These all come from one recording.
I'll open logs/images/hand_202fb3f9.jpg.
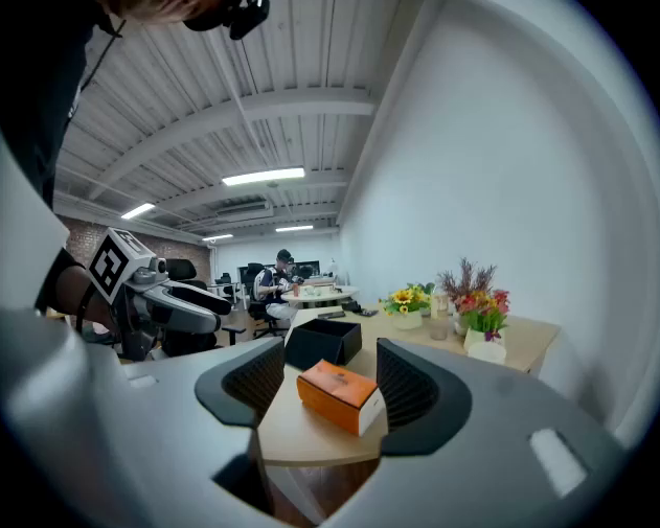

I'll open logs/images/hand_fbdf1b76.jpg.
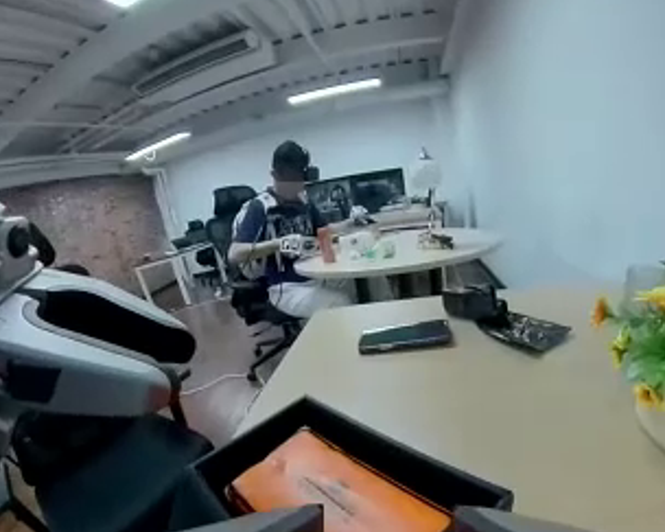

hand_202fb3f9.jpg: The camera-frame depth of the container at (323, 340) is 0.45 metres.
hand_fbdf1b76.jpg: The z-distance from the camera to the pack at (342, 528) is 0.15 metres.
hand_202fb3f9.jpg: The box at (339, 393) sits 0.23 metres from the camera.
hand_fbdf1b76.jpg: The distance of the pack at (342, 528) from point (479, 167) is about 3.52 metres.
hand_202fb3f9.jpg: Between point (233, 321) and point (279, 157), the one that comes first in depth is point (279, 157).
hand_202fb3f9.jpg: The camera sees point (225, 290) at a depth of 4.89 metres.
